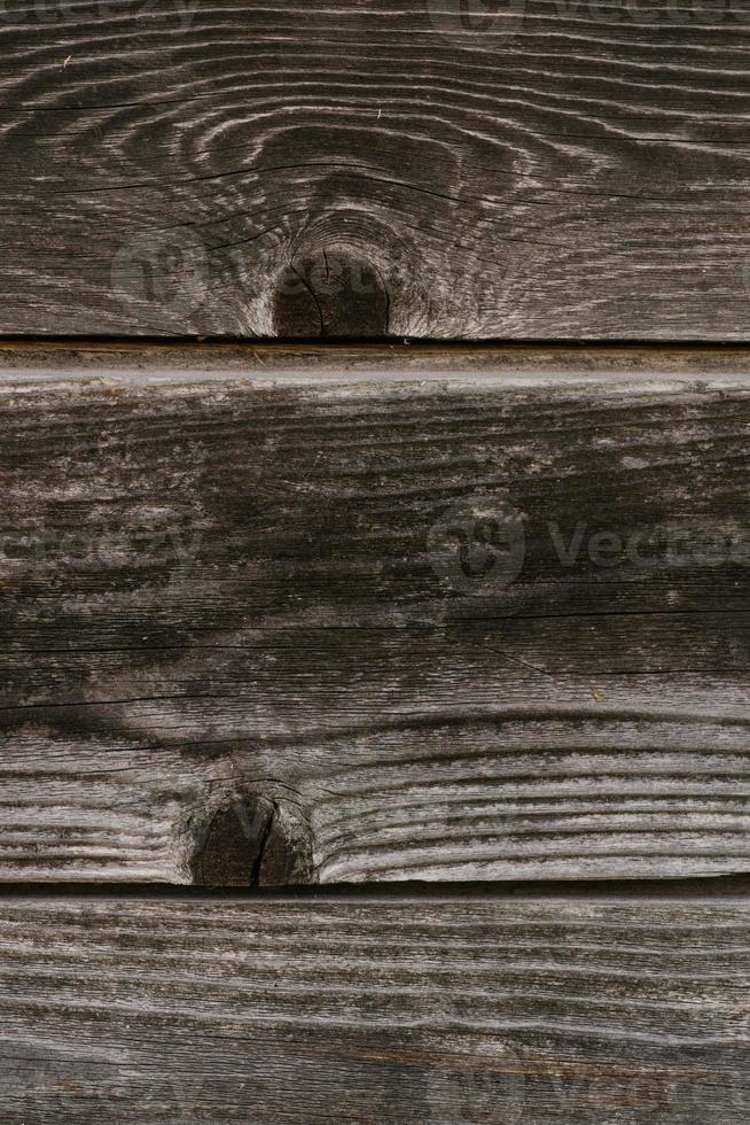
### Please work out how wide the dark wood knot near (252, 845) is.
0.034 meters

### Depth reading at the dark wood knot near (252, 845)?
0.318 meters

